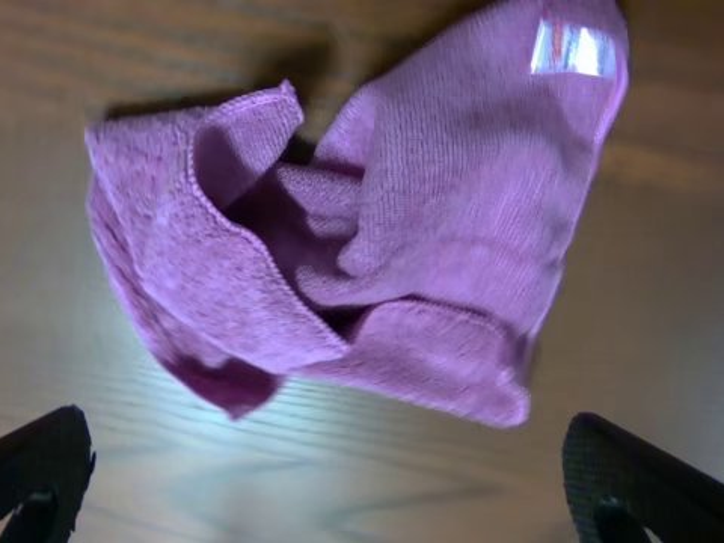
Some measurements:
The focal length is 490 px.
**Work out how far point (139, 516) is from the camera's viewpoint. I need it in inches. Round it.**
12

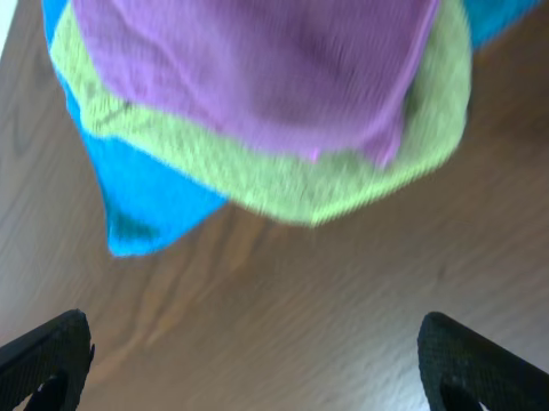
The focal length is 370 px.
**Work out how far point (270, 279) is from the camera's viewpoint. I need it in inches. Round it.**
8

